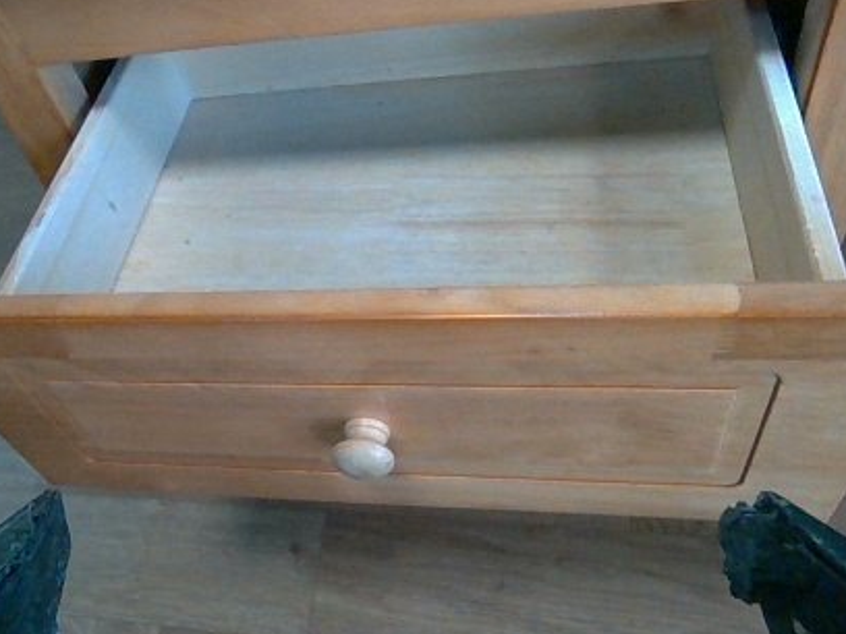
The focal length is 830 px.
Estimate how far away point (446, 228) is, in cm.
44.7
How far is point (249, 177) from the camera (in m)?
0.509
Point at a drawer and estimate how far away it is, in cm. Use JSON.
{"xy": [531, 249], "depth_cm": 42.4}
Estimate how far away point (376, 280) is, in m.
0.434
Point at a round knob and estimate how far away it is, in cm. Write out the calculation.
Pixel: (359, 456)
Opposite edges: (363, 419), (363, 477)
Size in the image = 477 - 419 = 58 px
Actual size ≈ 2.3 cm
Depth = focal length * actual size / size in the image = 830 * 2.3 / 58 = 32.9 cm
